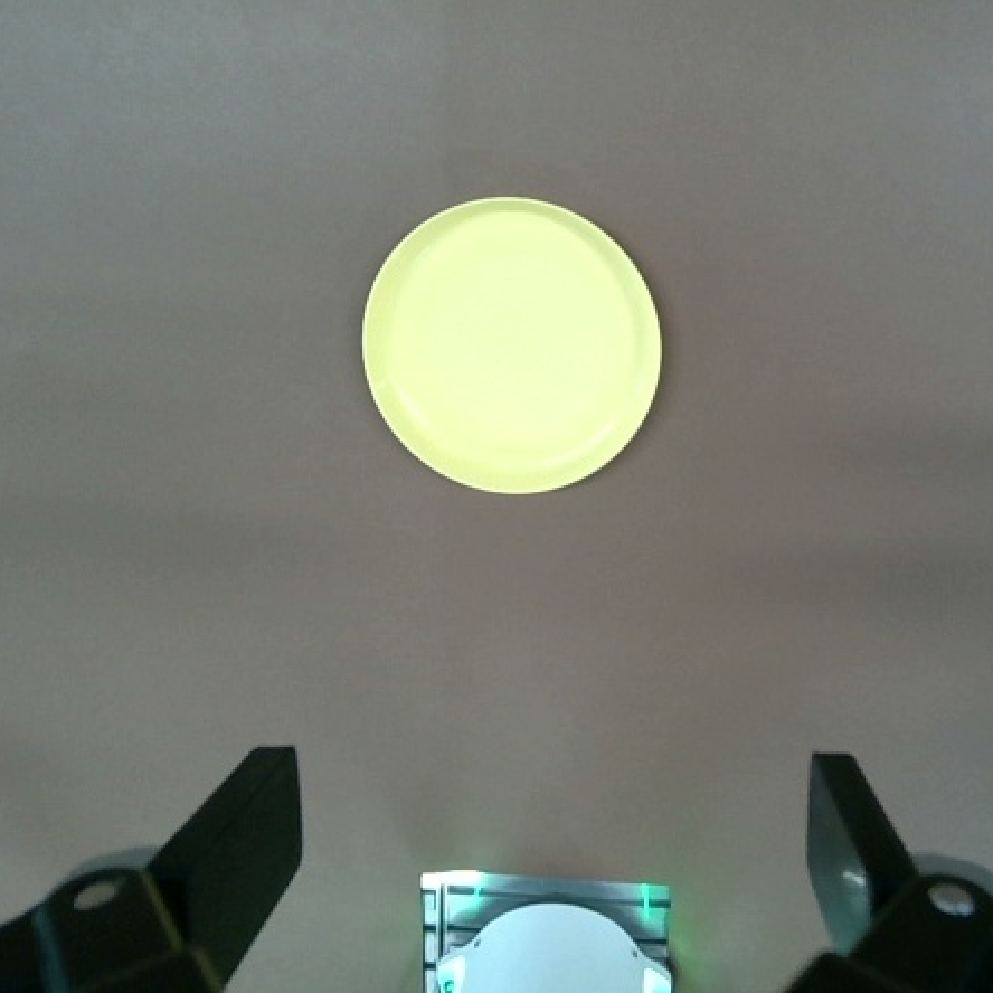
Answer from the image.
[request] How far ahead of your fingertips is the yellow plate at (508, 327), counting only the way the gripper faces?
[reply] About 39.7 cm.
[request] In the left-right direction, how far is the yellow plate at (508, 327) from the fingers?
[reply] 5.6 cm left.
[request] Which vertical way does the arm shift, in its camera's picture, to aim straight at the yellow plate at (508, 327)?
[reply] Up.
